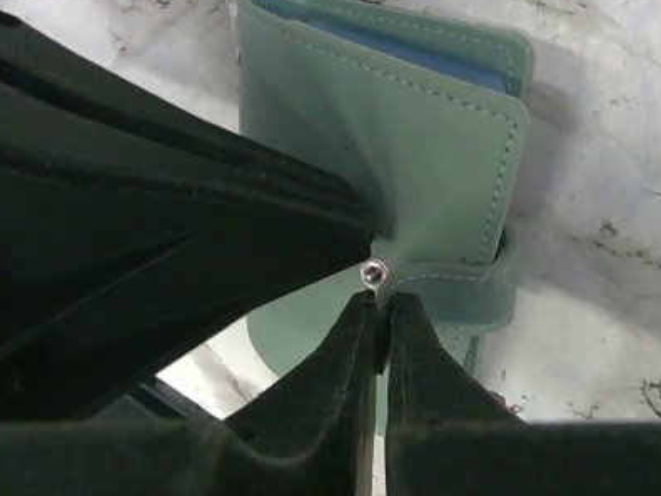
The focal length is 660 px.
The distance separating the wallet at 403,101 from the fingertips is 1.8 inches.
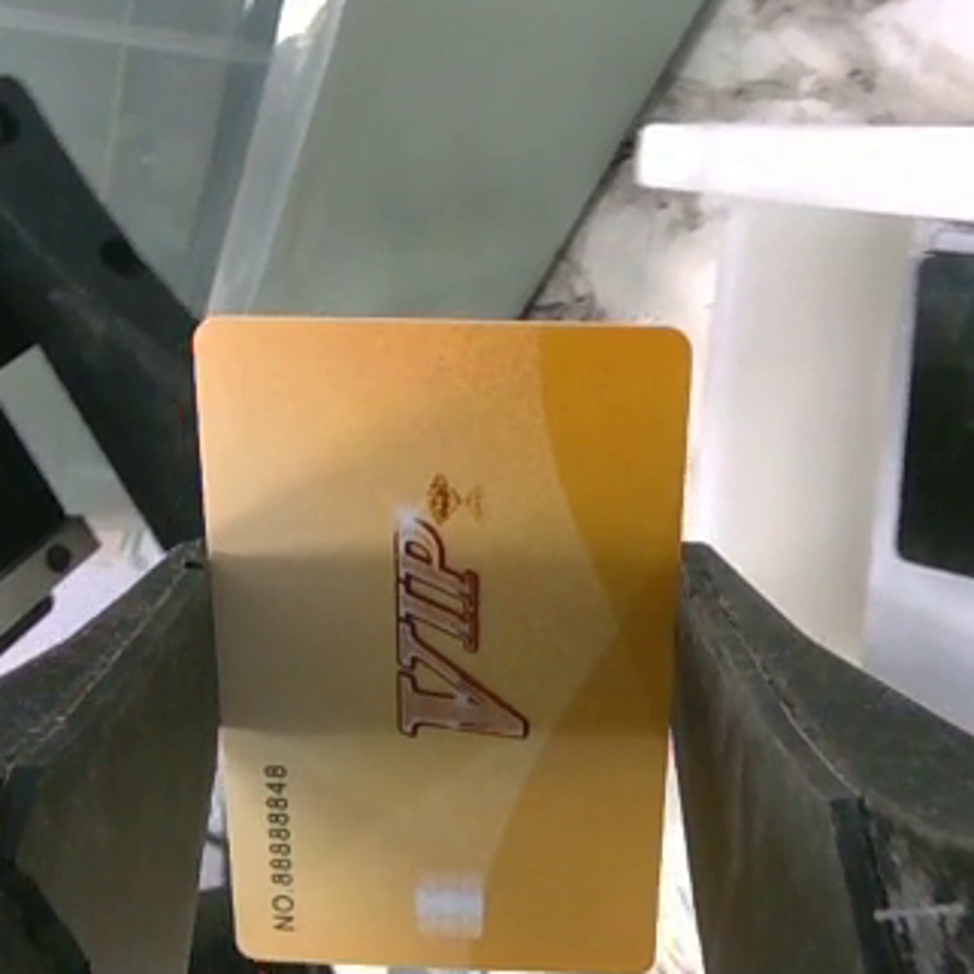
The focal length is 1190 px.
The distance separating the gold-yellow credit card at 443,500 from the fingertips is 0.8 inches.
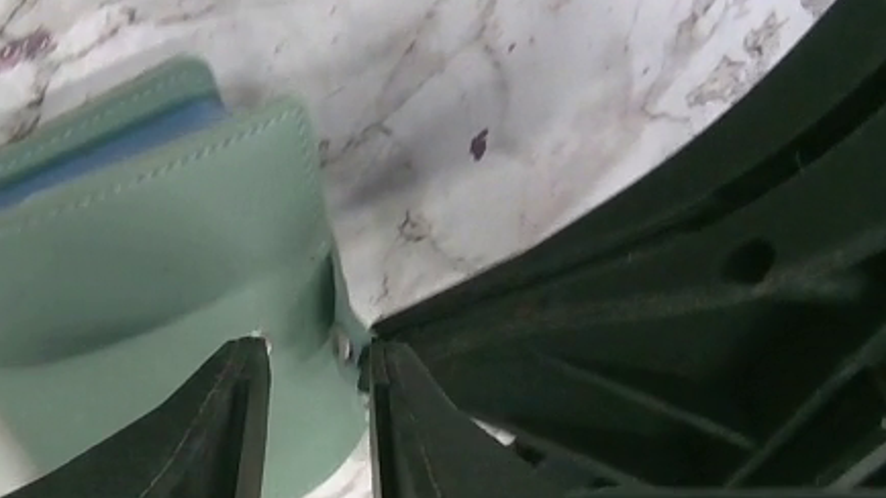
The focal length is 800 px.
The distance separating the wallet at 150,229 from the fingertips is 1.6 inches.
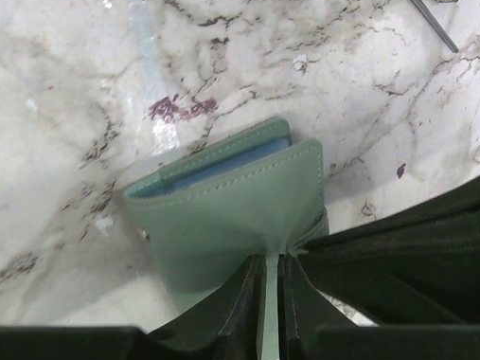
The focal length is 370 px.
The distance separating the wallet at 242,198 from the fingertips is 1.2 inches.
